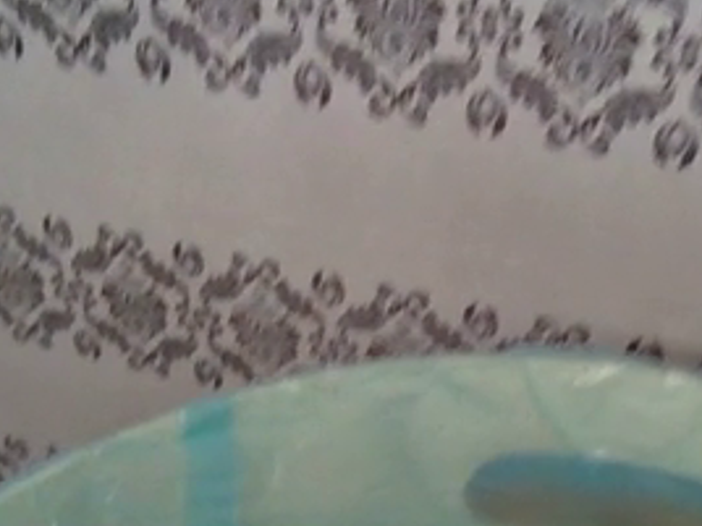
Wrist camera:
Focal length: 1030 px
The z-distance from the camera to the spot at pixel 478,226 is 0.350 meters.
Checking the spot at pixel 179,257 against the spot at pixel 247,412, the one with less depth is the spot at pixel 247,412.
The spot at pixel 247,412 and the spot at pixel 48,346 are 0.272 meters apart.
The spot at pixel 478,226 and the spot at pixel 412,166 sit about 0.029 meters from each other.
The camera sees the spot at pixel 166,202 at a depth of 0.405 meters.
